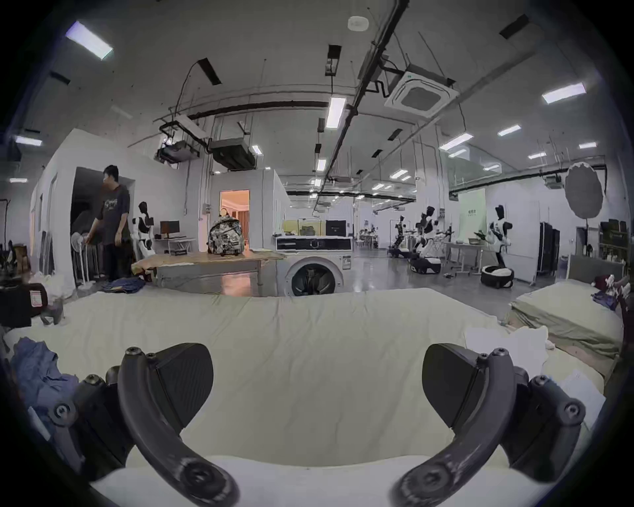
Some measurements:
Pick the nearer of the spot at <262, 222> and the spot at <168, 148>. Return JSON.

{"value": "spot at <168, 148>"}

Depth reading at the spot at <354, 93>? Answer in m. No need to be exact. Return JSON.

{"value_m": 3.4}

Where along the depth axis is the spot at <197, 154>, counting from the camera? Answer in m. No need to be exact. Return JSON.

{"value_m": 4.8}

